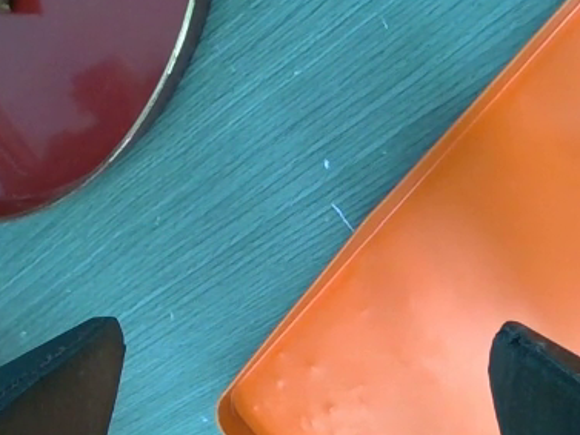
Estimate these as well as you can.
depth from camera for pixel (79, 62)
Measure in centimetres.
That's 33.6 cm.
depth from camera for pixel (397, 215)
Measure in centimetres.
That's 28.0 cm.
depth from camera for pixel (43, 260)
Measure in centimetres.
That's 36.6 cm.
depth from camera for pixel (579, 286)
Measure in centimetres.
That's 25.4 cm.
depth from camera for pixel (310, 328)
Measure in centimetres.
That's 30.3 cm.
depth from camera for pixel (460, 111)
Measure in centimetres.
That's 26.6 cm.
